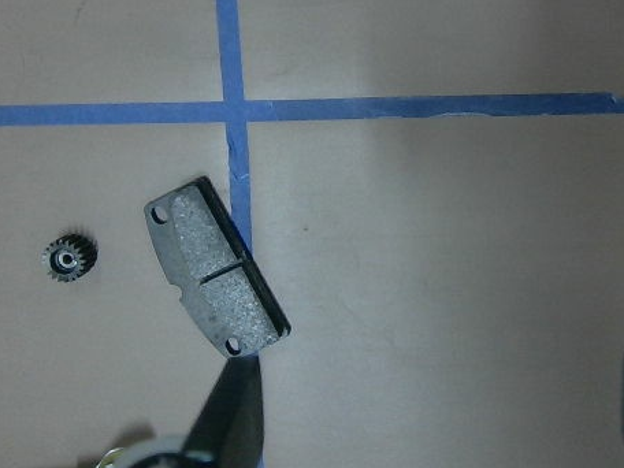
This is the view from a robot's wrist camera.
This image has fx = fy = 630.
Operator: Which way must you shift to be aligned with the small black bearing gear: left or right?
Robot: Left
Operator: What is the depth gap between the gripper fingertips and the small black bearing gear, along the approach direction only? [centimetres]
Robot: About 14.7 centimeters
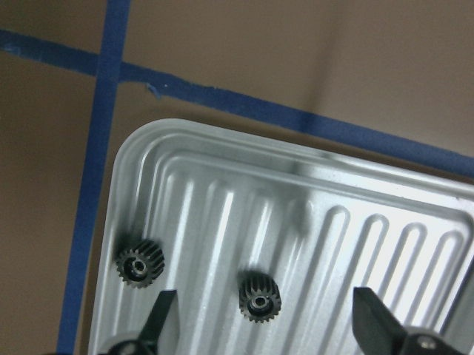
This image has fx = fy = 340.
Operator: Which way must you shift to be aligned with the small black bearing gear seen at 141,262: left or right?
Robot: Left
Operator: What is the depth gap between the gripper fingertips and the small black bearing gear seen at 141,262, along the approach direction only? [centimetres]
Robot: About 1.2 centimeters
